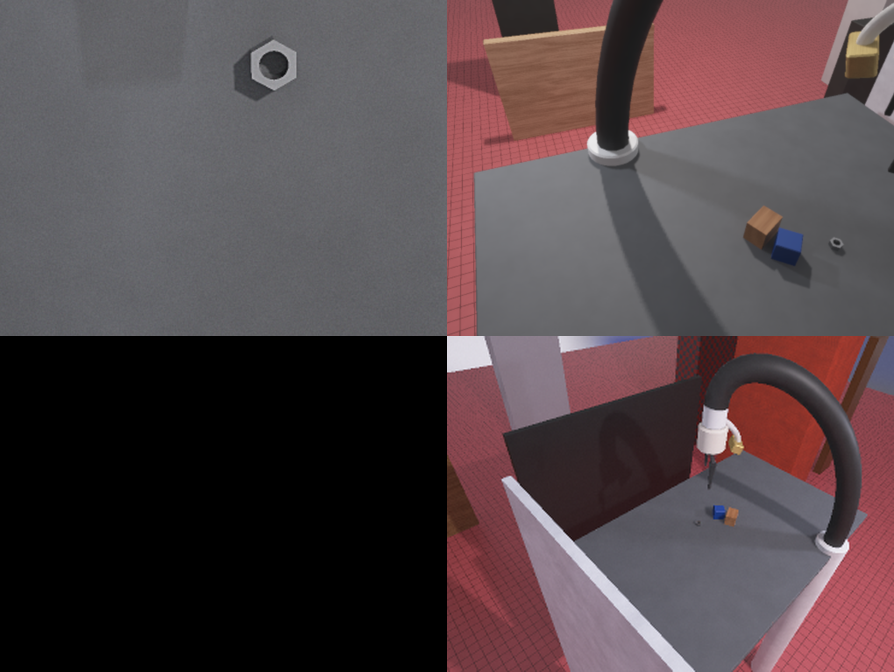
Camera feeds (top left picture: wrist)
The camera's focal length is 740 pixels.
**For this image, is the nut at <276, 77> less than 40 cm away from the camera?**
Yes

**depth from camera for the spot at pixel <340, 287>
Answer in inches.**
11.9 in

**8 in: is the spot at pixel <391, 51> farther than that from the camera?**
Yes

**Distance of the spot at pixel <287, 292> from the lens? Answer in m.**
0.303 m

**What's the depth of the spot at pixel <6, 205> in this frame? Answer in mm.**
293 mm

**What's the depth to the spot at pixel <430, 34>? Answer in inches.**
10.4 in

